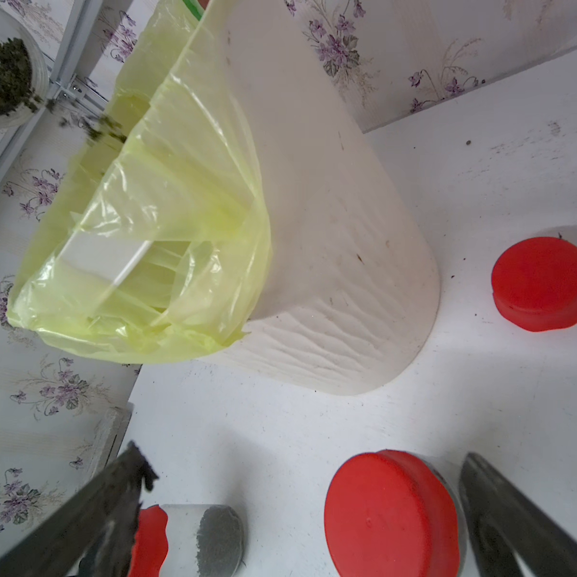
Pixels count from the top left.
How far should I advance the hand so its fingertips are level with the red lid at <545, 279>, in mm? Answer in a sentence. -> Counting only the direction the gripper points, the red lid at <545, 279> is ahead of the jaw tips by 169 mm.
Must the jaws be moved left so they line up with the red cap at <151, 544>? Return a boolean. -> true
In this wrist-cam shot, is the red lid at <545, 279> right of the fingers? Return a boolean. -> true
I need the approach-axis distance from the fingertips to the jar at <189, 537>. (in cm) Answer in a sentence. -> Along the tool axis, the jar at <189, 537> sits beyond the tool tip by 12.6 cm.
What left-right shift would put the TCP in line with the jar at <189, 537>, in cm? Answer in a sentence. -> I need to move sideways to line up with the jar at <189, 537>, and the move is 11.2 cm to the left.
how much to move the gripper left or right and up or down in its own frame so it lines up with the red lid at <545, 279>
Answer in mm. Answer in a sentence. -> Aligning the claw with the red lid at <545, 279> in the end effector's frame takes 193 mm to the right and 21 mm down.
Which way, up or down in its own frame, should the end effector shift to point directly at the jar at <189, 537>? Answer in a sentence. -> For pointing at the jar at <189, 537>, the required vertical shift in the gripper frame is down.
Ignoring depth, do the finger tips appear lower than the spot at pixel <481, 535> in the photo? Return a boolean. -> False.
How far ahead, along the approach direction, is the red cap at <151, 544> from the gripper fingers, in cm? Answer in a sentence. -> The fingertips would draw level with the red cap at <151, 544> after a forward move of 10.9 cm.
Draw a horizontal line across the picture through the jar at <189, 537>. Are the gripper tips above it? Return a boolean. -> True.
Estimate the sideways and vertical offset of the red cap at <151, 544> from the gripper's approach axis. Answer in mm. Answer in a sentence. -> The alignment correction needed for the red cap at <151, 544> in the gripper's frame is 140 mm to the left and 252 mm down.
